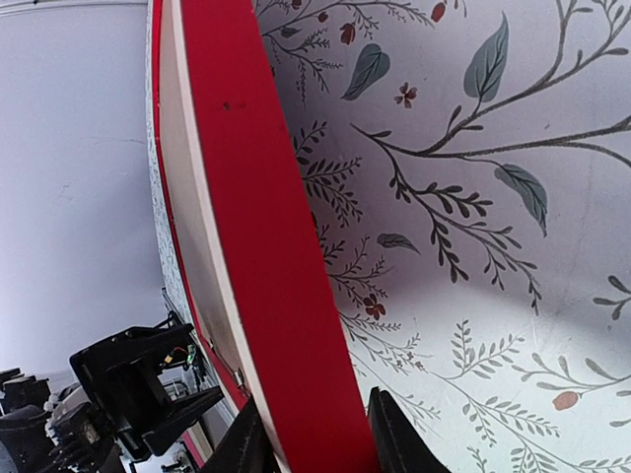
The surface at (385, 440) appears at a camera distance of 67 mm.
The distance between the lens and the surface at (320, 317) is 72 mm.
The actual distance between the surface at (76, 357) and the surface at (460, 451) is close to 264 mm.
